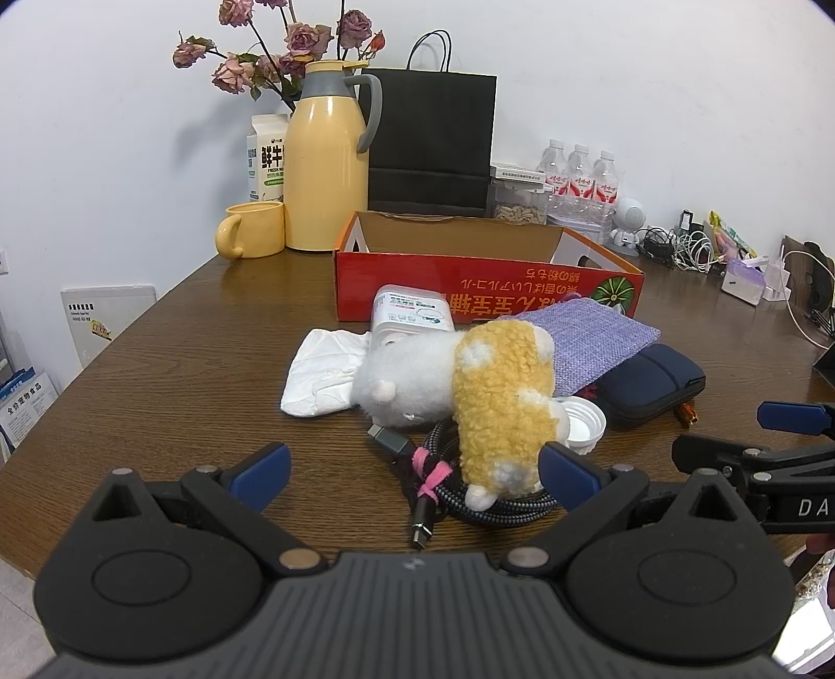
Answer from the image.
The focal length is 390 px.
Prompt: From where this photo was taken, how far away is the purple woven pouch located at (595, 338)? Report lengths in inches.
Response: 9.9 in.

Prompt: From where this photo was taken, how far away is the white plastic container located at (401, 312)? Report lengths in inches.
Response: 11.4 in.

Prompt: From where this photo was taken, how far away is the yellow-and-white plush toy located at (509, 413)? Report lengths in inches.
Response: 6.9 in.

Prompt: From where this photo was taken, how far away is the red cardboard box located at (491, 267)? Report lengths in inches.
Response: 14.0 in.

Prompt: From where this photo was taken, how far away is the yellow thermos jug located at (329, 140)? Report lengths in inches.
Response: 20.0 in.

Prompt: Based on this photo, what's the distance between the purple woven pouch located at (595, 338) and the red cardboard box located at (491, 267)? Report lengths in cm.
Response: 13.5 cm.

